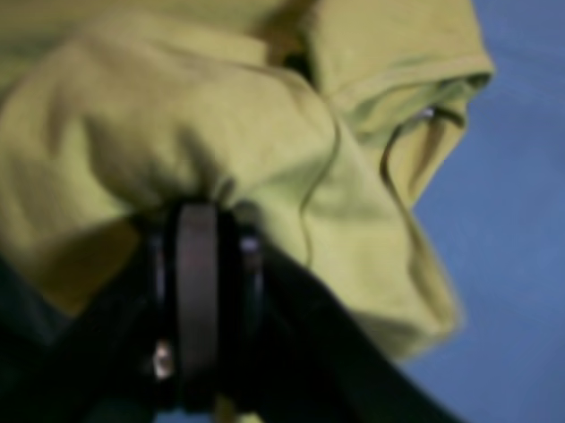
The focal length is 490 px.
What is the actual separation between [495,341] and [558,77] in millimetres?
135

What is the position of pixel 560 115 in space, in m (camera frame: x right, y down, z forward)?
(0.134, -0.046, 0.265)

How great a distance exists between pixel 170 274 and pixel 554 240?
217 mm

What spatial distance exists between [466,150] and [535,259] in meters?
0.061

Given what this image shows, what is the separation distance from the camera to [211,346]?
0.091m

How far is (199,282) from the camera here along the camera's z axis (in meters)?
0.091

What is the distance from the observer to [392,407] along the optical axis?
62 millimetres

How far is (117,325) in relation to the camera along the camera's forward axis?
0.073 metres

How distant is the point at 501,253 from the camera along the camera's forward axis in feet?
0.818

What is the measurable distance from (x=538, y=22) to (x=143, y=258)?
0.861 ft

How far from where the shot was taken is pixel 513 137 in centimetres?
26.2

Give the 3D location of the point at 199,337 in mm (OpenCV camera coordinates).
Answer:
(-16, 24, 91)

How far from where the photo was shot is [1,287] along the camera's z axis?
0.781ft

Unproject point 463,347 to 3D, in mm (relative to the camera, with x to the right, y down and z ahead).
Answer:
(83, 64, 239)

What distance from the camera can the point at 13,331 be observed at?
0.235 meters

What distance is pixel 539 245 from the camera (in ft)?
0.821
